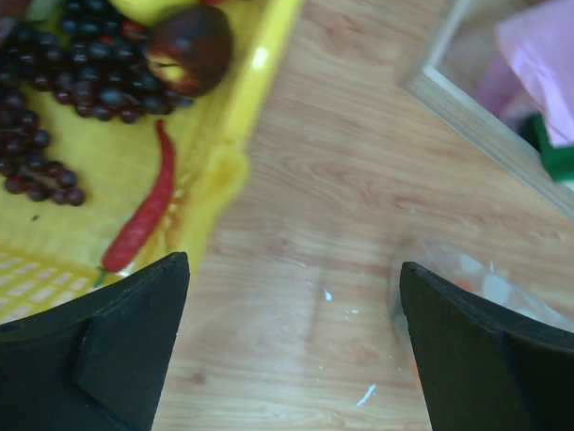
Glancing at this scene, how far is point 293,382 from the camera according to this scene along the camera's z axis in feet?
1.408

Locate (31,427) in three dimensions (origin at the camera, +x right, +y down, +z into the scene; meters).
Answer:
(-0.047, 0.039, 0.067)

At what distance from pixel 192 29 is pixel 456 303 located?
0.286 meters

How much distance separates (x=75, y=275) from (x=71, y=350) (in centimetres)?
32.3

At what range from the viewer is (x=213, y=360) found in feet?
1.332

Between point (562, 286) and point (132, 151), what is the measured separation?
63.2 cm

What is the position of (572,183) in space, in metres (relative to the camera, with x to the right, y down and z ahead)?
(0.393, -0.045, 0.492)

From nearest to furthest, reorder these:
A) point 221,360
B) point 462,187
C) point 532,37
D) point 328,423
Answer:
point 532,37
point 221,360
point 328,423
point 462,187

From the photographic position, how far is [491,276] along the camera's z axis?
35.6 centimetres

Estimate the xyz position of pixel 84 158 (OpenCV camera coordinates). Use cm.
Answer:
(-20.5, -5.8, 37.3)

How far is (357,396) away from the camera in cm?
45.0

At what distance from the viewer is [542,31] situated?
29.0 cm

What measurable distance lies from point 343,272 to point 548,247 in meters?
0.340

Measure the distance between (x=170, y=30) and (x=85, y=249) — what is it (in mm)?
226

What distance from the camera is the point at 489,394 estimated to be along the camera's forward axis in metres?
0.079

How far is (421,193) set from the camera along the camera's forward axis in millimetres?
487

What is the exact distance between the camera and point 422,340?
12.1cm

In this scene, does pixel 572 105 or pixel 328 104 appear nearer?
pixel 572 105

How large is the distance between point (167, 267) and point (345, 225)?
1.136ft

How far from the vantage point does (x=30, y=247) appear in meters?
0.358

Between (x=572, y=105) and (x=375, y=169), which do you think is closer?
(x=572, y=105)

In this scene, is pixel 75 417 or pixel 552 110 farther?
pixel 552 110

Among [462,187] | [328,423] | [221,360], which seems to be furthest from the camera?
[462,187]
